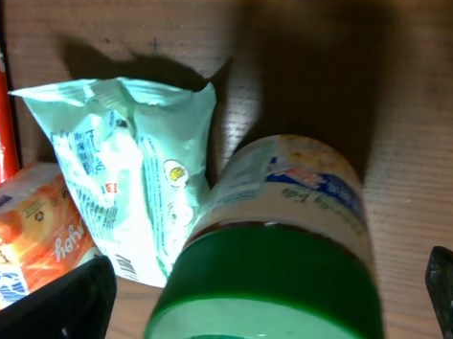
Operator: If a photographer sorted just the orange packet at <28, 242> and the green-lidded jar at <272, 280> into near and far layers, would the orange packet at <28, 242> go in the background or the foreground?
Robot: the background
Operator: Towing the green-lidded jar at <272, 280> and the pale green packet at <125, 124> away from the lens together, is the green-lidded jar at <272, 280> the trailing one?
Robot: yes
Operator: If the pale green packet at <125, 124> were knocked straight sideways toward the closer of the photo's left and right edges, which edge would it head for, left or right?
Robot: left
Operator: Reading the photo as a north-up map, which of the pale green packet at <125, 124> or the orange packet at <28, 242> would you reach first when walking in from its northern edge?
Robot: the pale green packet
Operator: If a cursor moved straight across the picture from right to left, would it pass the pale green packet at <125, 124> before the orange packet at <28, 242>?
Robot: yes
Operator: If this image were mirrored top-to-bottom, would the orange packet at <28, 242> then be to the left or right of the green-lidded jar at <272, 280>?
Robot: left
